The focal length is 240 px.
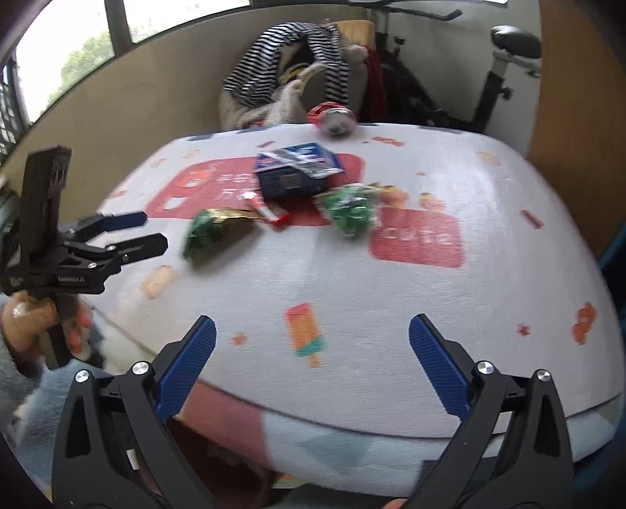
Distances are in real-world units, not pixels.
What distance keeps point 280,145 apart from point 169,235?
0.270 m

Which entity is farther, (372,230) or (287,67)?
(287,67)

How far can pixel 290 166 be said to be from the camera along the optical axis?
0.868ft

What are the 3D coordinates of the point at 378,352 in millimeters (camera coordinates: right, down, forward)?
(46, 72, 157)

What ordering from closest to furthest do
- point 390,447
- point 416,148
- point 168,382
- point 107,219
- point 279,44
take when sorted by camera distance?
point 168,382
point 390,447
point 107,219
point 416,148
point 279,44

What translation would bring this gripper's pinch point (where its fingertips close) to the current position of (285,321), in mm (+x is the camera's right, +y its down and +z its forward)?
(-23, 19, 57)

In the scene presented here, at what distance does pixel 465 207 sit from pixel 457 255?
8.3 cm

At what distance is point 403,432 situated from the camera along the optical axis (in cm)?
11.4

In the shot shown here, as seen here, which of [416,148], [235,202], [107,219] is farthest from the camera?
[416,148]

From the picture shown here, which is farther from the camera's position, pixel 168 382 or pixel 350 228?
pixel 350 228

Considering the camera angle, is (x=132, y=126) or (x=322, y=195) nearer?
(x=322, y=195)

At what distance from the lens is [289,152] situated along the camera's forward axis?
0.964 ft

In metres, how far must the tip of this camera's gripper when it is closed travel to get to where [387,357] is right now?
0.068

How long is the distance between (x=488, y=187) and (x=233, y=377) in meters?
0.371

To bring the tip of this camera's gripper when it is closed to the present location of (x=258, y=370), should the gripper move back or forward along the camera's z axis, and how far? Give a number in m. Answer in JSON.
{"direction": "forward", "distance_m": 0.031}

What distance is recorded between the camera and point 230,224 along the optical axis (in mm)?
266

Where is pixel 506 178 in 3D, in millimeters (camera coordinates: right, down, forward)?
(303, -114, 274)

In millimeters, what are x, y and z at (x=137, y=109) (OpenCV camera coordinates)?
(-813, -657, 746)

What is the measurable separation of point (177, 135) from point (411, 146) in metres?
1.082

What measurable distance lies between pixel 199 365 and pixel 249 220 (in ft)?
0.692

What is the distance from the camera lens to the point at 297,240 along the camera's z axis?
0.246 metres

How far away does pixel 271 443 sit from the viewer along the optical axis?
4.91 inches

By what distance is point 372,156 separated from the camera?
0.349 meters

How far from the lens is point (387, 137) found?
401 mm

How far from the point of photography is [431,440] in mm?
106

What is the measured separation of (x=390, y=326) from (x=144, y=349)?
0.751 feet

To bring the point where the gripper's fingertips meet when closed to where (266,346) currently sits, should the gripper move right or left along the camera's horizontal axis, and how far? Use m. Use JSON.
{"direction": "left", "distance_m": 0.037}
